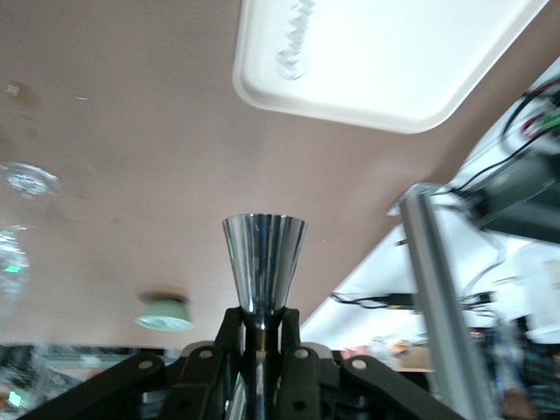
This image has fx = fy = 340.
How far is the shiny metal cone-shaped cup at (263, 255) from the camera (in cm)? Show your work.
True size: about 5.2 cm
Opposite edges: (260, 329), (265, 215)
Apparent size = sqrt((265 - 260)^2 + (329 - 215)^2) = 114 px
Distance = focal length * true size / apparent size = 340 * 5.2 / 114 = 15.5 cm
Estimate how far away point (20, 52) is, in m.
0.293
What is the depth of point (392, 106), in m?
0.346
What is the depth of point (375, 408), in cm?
9.8
